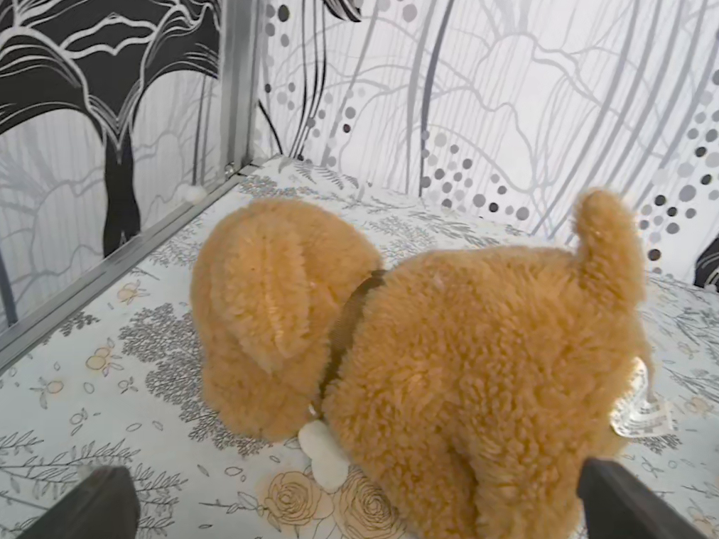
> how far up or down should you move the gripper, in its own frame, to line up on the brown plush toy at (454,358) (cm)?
down: 5.0 cm
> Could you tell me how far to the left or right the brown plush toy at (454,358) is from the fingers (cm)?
right: 4.4 cm
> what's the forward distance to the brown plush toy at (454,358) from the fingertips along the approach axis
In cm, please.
8.8 cm
